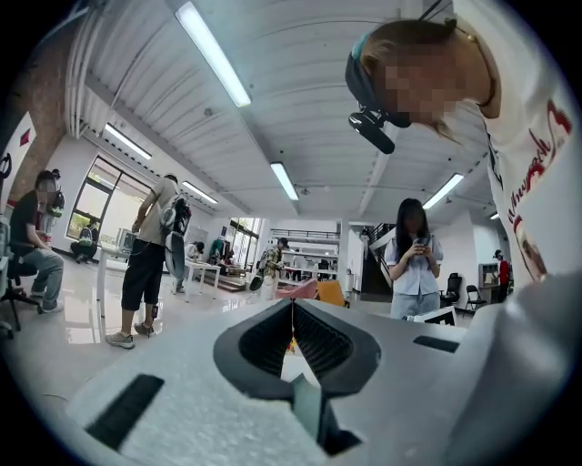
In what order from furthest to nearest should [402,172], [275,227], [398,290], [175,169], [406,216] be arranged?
[275,227] > [175,169] > [402,172] > [406,216] > [398,290]

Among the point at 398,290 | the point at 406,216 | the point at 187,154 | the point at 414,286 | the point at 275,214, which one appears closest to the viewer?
the point at 414,286

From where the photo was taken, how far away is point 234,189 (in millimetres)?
3690

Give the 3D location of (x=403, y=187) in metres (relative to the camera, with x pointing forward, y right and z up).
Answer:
(2.451, 2.479, 0.963)

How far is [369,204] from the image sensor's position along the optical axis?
136.38 inches

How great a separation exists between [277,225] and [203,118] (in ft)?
13.459

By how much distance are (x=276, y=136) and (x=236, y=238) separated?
4.329 m

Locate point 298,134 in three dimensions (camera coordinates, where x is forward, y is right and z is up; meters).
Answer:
(1.830, 0.120, 1.483)

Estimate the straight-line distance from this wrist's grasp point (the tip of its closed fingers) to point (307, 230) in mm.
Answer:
4941

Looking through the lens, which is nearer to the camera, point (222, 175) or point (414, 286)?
point (414, 286)

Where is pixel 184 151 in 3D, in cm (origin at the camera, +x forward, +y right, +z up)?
(223.2, -226.7, 170.5)

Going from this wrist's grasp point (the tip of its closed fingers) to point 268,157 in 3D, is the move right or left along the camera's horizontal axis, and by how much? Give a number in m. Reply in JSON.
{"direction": "left", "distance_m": 0.396}

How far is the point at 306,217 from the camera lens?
14.278 ft

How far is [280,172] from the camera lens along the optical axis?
7.343ft

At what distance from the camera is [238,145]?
7.007 feet

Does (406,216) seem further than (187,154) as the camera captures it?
No

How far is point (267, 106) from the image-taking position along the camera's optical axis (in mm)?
1417

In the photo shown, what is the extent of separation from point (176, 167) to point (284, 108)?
3.051m

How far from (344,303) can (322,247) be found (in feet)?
7.461

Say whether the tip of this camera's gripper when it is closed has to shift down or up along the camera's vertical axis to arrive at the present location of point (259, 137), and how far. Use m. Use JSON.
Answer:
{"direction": "up", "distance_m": 1.511}

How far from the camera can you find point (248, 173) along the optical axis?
2.923m

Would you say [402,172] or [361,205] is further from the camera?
[361,205]

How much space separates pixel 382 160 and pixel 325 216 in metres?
2.527

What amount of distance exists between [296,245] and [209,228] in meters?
3.525

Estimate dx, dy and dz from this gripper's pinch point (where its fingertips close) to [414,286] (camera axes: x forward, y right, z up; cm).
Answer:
(60.3, 83.6, -32.1)

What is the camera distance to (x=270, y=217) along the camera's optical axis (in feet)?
15.577

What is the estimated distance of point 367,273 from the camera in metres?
5.405
